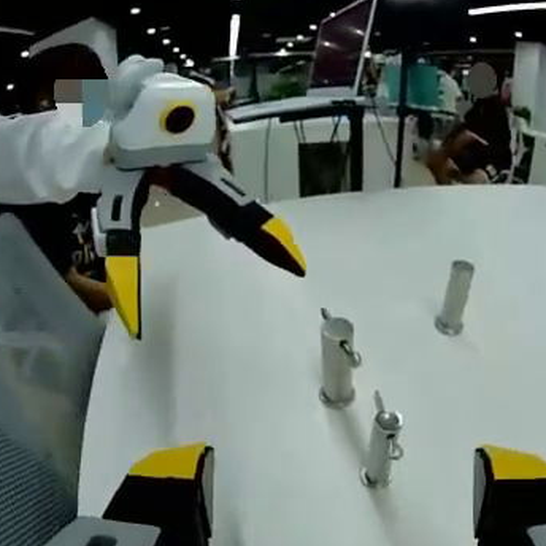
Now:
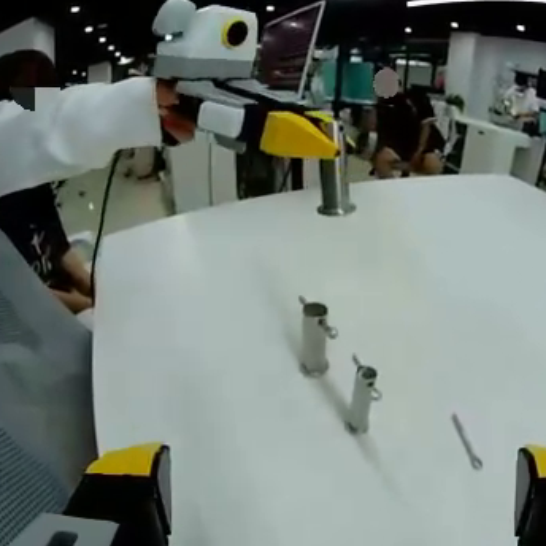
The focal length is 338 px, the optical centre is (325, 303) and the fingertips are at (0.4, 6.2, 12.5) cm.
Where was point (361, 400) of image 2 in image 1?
[379, 453]
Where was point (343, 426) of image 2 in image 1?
[360, 475]
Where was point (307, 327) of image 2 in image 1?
[327, 349]
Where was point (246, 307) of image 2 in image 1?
[271, 316]
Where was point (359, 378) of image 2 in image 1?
[377, 427]
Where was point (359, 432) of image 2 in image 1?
[377, 486]
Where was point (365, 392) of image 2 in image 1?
[384, 446]
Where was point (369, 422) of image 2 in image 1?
[388, 479]
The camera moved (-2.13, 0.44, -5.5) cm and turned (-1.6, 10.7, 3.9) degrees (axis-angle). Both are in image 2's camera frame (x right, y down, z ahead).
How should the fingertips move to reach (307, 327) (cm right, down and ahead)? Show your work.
In image 1: (327, 349)
Lens distortion: small
Without the rotation = (327, 349) rotated by (1.6, -10.7, -3.9) degrees = (266, 342)
Shift in x = 266 - 307 = -41 px
Pixels from centre = 266 - 325 = -59 px
Depth = (focal length * move right - pixels from centre * move ahead) / shift = (338 * (-2.13) - (-59) * (-5.5)) / (-41) = (-719.94 - 324.5) / (-41) = -1044.44 / (-41) = 25.5 cm
Right of the camera = (x - centre x) * depth / focal length = (307 - 325) * 25.5 / 338 = -1.4 cm
Down from the camera = (y - centre y) * depth / focal length = (327 - 303) * 25.5 / 338 = 1.8 cm
From the fingertips = (right, down, depth) - fingertips = (-1.4, 1.8, 25.5) - (0.4, 6.2, 12.5) = (-1.8, -4.4, 13.0) cm
If I closed now, would that point be between the fingertips? no
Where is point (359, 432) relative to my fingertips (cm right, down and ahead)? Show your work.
In image 1: (377, 486)
Lens distortion: too large to triangulate
Depth ~ 23.9 cm
Right of the camera ~ 2.5 cm
Down from the camera ~ 9.7 cm
From the fingertips = (right, down, depth) - fingertips = (2.5, 9.7, 23.9) - (0.4, 6.2, 12.5) = (2.1, 3.5, 11.4) cm
If I closed now, would that point be between the fingertips? no
